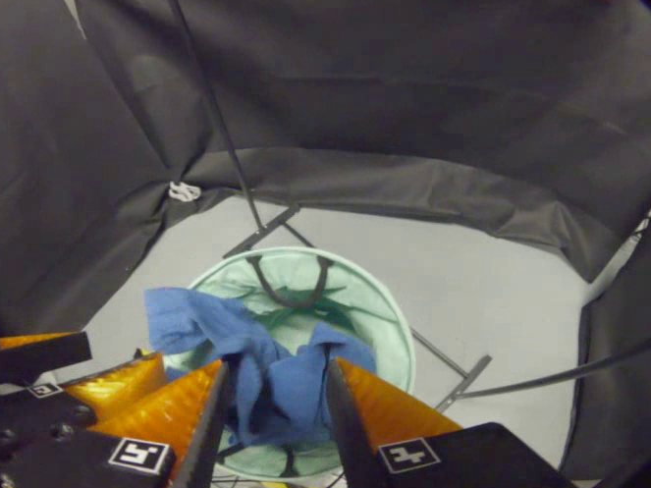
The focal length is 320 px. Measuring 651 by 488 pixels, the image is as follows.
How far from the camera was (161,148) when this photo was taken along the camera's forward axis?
93.6 cm

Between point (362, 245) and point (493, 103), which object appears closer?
point (493, 103)

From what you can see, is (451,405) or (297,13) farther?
(451,405)

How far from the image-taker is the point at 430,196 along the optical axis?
97.5 cm

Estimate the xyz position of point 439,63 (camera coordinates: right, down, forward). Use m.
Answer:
(0.289, -0.475, 0.592)

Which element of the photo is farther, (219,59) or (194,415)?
(219,59)

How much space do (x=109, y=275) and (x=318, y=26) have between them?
1229mm

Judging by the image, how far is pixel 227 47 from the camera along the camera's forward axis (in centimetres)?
60.8

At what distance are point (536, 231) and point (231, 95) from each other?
42.47 inches

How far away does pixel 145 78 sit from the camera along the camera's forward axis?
0.713 m

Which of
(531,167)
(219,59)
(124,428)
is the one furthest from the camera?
(531,167)

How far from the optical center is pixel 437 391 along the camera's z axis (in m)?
0.718

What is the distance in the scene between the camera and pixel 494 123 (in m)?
0.709

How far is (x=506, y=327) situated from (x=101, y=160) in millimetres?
1373

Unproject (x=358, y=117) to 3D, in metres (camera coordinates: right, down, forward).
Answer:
(0.102, -0.392, 0.799)

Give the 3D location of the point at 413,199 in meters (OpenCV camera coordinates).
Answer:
(0.292, -0.161, 0.990)

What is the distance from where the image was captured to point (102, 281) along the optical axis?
40.79 inches

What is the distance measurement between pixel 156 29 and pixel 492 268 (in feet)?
4.126

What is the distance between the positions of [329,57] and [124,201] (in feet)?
2.913

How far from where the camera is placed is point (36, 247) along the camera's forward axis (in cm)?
77.8

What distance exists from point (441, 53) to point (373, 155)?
17.08 inches

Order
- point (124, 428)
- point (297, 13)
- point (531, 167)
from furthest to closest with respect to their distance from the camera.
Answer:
point (531, 167) → point (297, 13) → point (124, 428)

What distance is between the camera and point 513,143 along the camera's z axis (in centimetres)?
75.1
